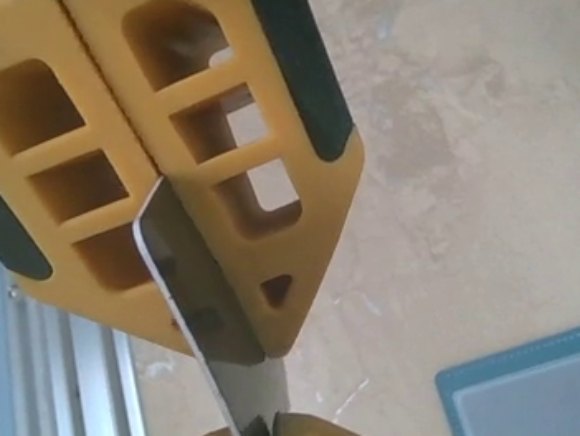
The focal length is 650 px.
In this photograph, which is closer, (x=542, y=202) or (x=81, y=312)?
(x=81, y=312)

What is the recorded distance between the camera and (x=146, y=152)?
83 mm

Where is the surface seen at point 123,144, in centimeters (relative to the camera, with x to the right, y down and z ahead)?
(-2.1, -0.9, 8.1)

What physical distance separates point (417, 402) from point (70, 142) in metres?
0.263

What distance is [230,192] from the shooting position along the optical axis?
0.093 m

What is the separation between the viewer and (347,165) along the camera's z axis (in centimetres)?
8.6

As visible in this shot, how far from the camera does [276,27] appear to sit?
0.077 metres

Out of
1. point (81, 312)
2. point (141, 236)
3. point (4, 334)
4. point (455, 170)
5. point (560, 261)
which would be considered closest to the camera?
point (141, 236)

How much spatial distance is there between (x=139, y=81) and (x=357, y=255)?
0.917 feet

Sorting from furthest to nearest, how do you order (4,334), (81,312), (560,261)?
1. (4,334)
2. (560,261)
3. (81,312)

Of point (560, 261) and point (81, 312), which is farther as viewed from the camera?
point (560, 261)

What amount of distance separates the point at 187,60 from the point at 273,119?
0.018 meters

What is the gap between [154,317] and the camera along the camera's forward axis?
93 mm

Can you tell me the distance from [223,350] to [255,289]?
15 mm

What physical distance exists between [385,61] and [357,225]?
105 millimetres

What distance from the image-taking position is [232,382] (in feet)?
0.259

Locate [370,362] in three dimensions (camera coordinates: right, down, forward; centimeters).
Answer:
(4.0, 7.2, 32.5)

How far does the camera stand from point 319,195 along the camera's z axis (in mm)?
87

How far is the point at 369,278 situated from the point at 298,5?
27.6 cm

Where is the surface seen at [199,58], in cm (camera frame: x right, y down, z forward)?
(-1.3, -2.3, 9.2)

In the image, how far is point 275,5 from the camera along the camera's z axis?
75mm

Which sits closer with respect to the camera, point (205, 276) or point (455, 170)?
point (205, 276)

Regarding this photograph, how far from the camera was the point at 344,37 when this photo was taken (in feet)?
1.346
